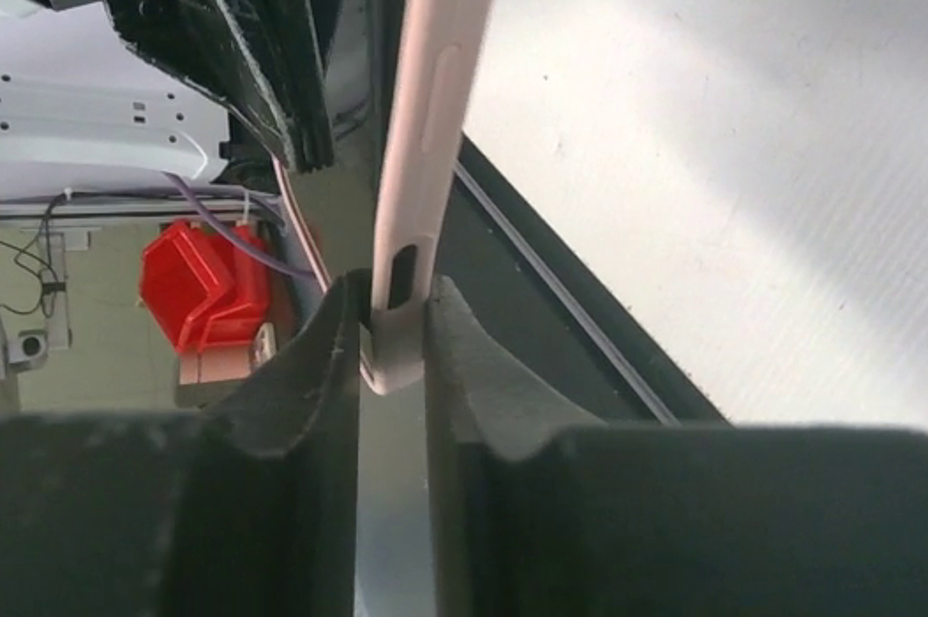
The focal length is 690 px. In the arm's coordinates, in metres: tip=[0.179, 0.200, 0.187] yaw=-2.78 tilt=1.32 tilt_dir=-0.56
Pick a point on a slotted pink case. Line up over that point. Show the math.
Slotted pink case: pixel (436, 37)
Where the gripper would land: (903, 261)
Gap right in the picture ≈ 0.064 m, ignoring height (the point only appears left of the landing spot because of the viewpoint)
Gap up in the picture ≈ 0.038 m
Picture right, in the arm's axes = (cos(yaw), sin(yaw)) = (cos(-2.78), sin(-2.78)) = (-0.935, -0.354)
Picture up, in the arm's axes = (-sin(yaw), cos(yaw)) = (0.354, -0.935)
Move = gap right * picture right + gap up * picture up = 0.064 * (-0.935, -0.354) + 0.038 * (0.354, -0.935) = (-0.046, -0.058) m
New position = tip + move = (0.179, 0.200) + (-0.046, -0.058) = (0.133, 0.142) m
Length of the move = sqrt((-0.046)^2 + (-0.058)^2) = 0.074 m
Lined up before the move (within 0.02 m)? 0.074 >= 0.02, so no
